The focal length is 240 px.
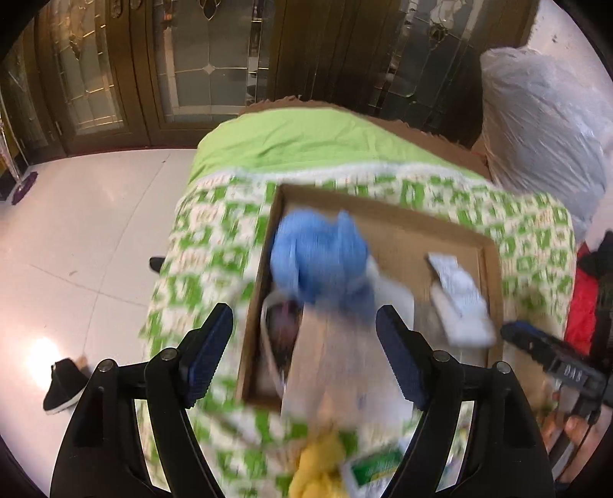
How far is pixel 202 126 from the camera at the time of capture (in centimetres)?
91.6

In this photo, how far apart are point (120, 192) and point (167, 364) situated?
111.7 centimetres

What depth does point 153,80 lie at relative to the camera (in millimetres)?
666

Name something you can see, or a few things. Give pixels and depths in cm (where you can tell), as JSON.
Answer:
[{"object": "yellow cloth", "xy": [318, 463]}, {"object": "crumpled blue towel", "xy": [318, 256], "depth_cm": 17.1}, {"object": "shallow cardboard box", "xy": [386, 214], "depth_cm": 24.2}, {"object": "black shoe", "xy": [63, 387]}, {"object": "green-and-white patterned quilt", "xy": [203, 261], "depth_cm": 23.1}]

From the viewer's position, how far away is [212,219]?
0.864 ft

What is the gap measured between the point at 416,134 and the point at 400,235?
0.408 meters

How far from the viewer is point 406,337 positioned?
8.1cm

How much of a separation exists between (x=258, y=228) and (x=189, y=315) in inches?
4.67

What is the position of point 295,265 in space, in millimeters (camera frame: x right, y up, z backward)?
(-6, -10, -167)

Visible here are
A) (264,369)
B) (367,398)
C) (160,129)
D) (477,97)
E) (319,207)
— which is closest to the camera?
(367,398)

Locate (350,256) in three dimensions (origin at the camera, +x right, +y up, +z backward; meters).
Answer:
(0.035, -0.004, -0.173)

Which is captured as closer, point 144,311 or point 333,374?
point 333,374

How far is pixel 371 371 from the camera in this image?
15.9 centimetres

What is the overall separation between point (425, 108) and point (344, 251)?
3.274 feet

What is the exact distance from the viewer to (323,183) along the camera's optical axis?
301mm

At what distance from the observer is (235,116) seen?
2.931 ft

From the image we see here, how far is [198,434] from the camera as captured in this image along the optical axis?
14.5cm

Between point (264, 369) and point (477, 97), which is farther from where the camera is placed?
point (477, 97)
